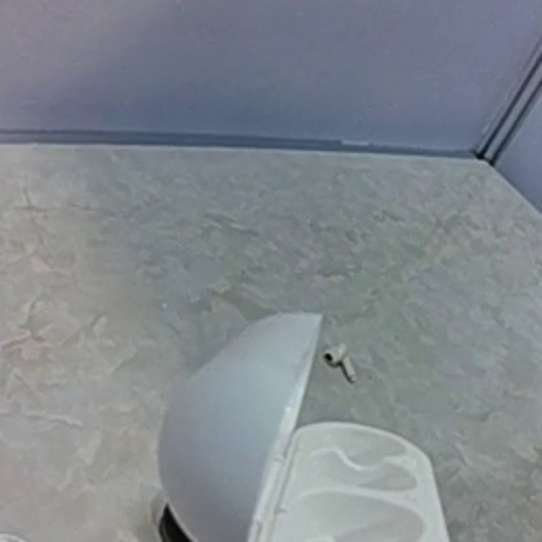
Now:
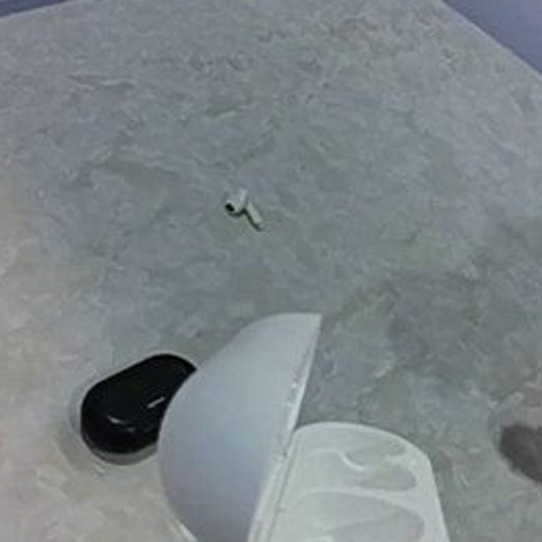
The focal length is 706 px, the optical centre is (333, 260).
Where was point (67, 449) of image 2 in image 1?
[147, 529]
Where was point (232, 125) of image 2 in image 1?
[340, 287]
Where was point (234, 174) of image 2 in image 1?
[336, 330]
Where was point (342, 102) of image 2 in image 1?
[439, 287]
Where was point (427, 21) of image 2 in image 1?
[524, 229]
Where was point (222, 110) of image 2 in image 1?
[333, 273]
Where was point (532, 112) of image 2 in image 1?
out of view
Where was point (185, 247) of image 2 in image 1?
hidden
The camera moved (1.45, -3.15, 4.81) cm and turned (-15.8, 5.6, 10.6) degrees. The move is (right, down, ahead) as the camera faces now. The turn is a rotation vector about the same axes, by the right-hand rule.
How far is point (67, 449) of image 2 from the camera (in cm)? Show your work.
Match in image 1: (147, 529)
Lens distortion: too large to triangulate
Estimated depth ≈ 31.7 cm
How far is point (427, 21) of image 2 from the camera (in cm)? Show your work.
Match in image 1: (524, 229)
Lens distortion: too large to triangulate
Estimated depth ≈ 78.8 cm
